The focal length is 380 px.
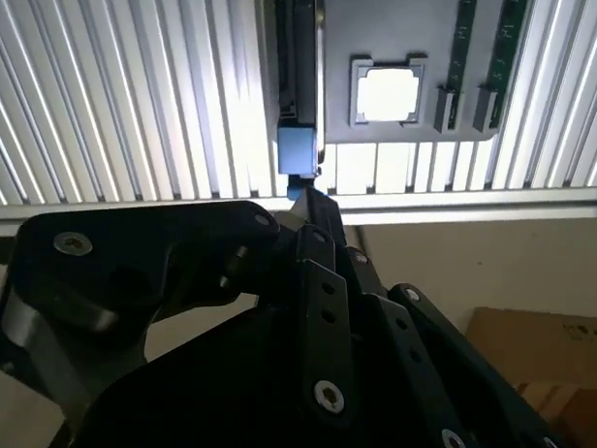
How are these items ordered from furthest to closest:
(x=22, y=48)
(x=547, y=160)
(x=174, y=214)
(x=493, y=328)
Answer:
(x=493, y=328) > (x=547, y=160) > (x=22, y=48) > (x=174, y=214)

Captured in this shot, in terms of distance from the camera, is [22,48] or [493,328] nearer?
[22,48]

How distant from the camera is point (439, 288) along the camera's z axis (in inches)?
55.91

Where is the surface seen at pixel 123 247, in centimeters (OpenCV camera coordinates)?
(-3.5, 0.5, 7.8)

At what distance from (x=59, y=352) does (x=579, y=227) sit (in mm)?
1575

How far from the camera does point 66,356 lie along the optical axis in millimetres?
64

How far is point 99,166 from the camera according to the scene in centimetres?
38.0

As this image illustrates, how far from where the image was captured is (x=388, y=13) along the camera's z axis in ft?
0.994

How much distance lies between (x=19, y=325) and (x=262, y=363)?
4.4 cm

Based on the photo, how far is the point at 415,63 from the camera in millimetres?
313

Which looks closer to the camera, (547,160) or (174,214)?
(174,214)

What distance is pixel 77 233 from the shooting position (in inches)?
2.97

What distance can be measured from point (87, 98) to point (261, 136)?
6.33 inches

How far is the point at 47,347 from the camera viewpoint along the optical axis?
0.216ft

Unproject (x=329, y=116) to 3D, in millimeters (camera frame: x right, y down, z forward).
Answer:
(28, -96, 345)

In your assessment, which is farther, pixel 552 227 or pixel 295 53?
pixel 552 227

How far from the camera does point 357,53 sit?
0.318m

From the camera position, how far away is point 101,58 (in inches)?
13.03

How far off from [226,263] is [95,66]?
31.4 cm

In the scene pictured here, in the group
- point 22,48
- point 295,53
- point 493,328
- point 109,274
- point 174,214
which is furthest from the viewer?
point 493,328

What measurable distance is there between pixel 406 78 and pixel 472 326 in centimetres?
139.3

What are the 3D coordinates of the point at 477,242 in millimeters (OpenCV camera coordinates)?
(619, 65, 1315)

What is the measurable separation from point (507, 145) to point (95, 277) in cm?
38.7
